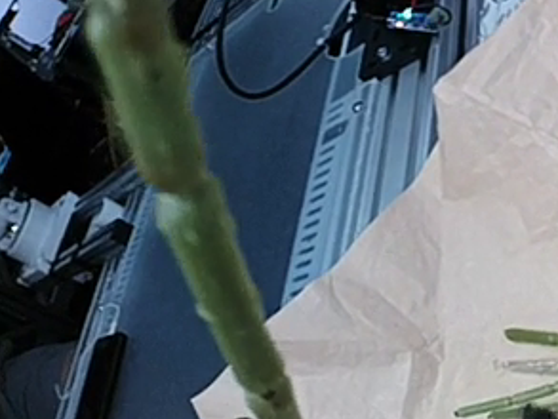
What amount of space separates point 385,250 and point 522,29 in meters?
0.14

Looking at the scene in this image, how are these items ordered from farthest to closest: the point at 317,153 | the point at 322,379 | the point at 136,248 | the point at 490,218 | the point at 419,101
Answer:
the point at 136,248 → the point at 317,153 → the point at 419,101 → the point at 322,379 → the point at 490,218

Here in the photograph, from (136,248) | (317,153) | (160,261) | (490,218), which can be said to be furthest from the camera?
(136,248)

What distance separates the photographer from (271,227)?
0.53m

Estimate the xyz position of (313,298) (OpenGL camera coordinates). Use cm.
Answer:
(1.9, -5.1, -37.3)

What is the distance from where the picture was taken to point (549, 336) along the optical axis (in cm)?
27.3

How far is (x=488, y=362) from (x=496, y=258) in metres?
0.05

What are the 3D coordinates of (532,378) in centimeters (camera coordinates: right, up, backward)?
(11.1, -7.9, -27.2)

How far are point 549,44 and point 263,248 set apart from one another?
0.971 ft

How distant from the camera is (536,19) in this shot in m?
0.30

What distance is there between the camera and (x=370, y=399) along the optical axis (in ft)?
1.11

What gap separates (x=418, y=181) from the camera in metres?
0.37

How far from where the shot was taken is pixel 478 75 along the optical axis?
0.32 meters

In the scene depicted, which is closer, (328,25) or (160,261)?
(328,25)

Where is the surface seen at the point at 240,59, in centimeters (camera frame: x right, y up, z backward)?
(-4.9, 18.3, -79.0)

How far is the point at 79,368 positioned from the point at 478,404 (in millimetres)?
591

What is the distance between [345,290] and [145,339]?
0.34 m

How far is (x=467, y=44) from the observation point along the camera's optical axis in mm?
429

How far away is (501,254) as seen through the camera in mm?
313

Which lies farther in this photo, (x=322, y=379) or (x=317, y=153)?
(x=317, y=153)

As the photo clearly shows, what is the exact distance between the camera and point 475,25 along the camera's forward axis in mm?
431

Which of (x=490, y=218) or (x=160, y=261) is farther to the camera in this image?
(x=160, y=261)

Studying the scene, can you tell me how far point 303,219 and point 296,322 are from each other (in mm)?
136
